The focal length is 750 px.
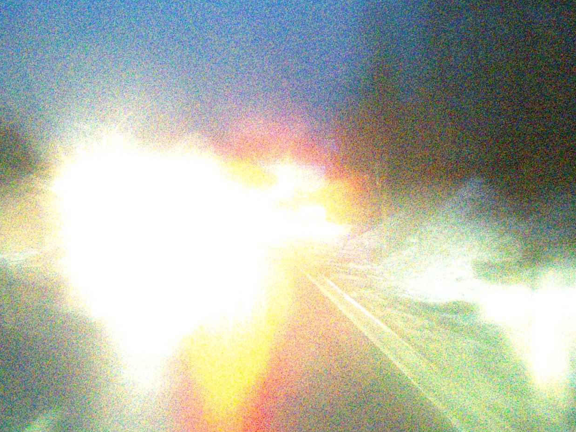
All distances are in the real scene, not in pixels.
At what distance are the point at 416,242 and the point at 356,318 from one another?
35.7 ft

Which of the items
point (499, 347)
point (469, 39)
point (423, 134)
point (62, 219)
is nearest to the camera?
point (499, 347)

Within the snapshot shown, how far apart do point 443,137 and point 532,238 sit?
897 centimetres

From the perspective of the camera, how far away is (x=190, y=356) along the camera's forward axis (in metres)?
8.08

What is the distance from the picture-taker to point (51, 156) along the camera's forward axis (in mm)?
44977

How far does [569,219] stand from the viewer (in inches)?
564

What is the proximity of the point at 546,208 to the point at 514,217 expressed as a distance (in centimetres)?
130

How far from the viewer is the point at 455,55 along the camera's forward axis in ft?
74.5

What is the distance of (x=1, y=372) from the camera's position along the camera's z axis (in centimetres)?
696

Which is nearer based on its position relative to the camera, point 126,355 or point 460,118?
point 126,355

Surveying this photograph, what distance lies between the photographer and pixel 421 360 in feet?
24.8

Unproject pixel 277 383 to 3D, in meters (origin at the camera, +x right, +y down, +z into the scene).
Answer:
(-0.10, 1.43, 6.71)

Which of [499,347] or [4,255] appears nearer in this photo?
[499,347]

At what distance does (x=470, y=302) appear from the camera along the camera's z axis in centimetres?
1502

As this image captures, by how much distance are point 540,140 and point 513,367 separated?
11577 mm

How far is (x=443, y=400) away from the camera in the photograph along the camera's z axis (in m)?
6.26

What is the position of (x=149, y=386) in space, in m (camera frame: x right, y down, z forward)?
(-1.21, 1.42, 6.56)

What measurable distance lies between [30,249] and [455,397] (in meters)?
21.2

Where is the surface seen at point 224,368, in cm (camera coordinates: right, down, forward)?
(-64, 144, 743)

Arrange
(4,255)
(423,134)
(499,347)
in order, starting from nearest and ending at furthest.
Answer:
1. (499,347)
2. (4,255)
3. (423,134)

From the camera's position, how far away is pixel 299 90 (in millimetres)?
31748

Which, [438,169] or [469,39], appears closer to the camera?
[469,39]

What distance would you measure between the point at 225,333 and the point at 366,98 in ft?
165
